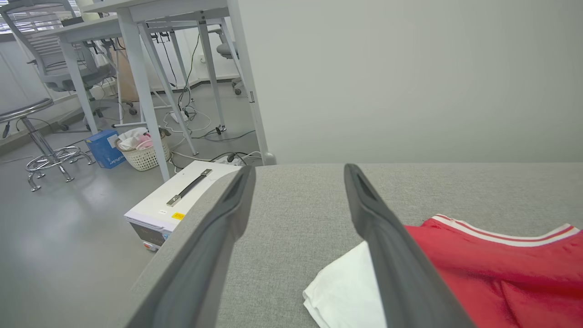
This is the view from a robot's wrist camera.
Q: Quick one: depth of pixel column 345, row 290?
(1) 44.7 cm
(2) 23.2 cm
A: 2
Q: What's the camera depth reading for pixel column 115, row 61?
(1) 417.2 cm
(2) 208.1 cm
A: 2
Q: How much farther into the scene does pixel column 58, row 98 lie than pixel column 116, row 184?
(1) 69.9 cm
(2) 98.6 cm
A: 2
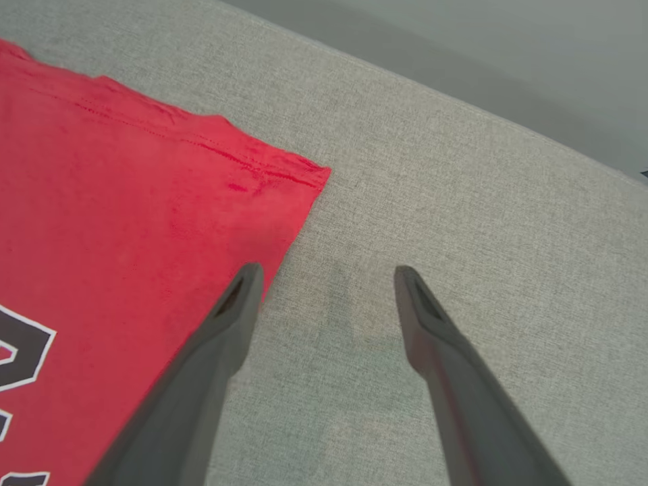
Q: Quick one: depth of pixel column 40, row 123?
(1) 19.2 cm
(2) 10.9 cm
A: 1
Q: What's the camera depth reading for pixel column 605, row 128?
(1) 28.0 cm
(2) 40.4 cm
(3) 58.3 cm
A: 2
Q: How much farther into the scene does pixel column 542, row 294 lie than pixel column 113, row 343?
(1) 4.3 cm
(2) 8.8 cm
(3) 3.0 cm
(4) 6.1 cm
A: 1
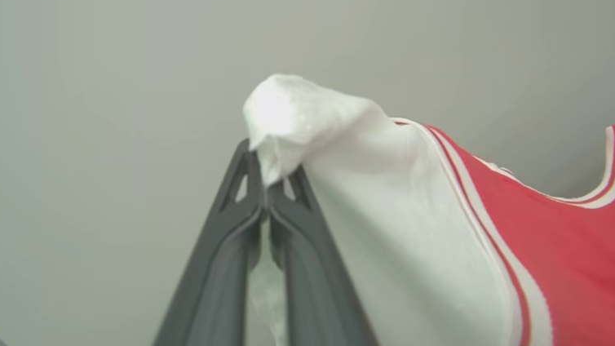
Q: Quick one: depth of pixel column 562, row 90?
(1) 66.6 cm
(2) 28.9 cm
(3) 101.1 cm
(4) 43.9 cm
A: 1
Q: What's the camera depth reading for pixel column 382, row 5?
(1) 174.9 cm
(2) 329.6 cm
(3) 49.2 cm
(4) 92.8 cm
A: 3
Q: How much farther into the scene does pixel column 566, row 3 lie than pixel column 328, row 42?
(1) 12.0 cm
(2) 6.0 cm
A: 1
